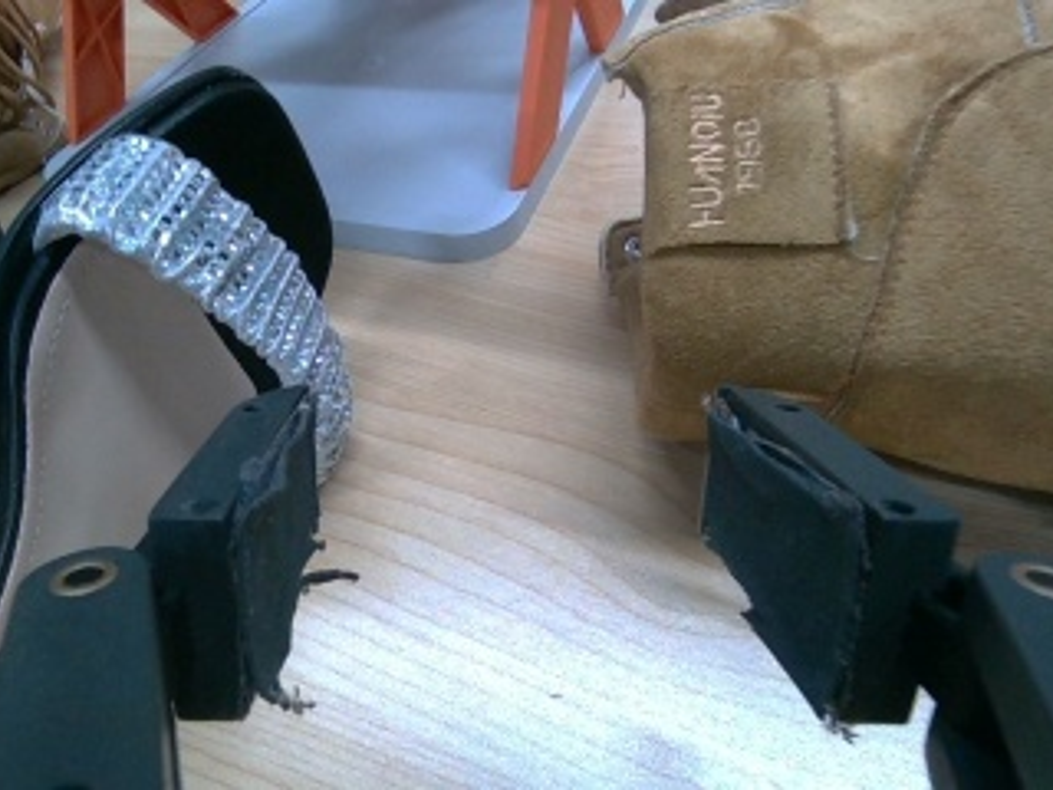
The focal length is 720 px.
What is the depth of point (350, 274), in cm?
27.0
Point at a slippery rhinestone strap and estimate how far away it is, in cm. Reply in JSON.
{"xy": [212, 261], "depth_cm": 15.2}
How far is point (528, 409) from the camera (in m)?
0.214
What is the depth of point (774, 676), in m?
0.156
